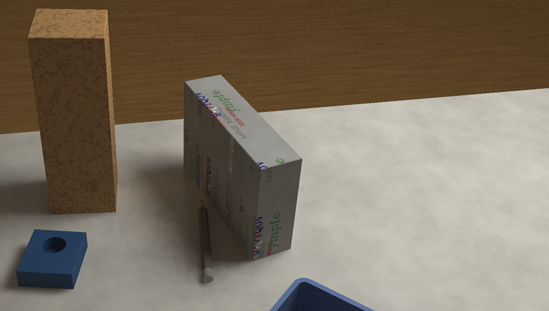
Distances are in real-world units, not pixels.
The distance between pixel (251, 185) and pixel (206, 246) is 0.089 m.
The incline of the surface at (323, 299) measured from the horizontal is 90°.
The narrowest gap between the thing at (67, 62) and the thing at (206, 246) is 0.089 m.
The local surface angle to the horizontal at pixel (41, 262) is 0°.
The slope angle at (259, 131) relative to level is 0°.
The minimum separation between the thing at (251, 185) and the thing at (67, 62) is 0.079 m.
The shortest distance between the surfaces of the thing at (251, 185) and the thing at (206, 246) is 0.009 m.
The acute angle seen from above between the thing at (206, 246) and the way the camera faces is 11°.
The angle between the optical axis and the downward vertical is 55°.
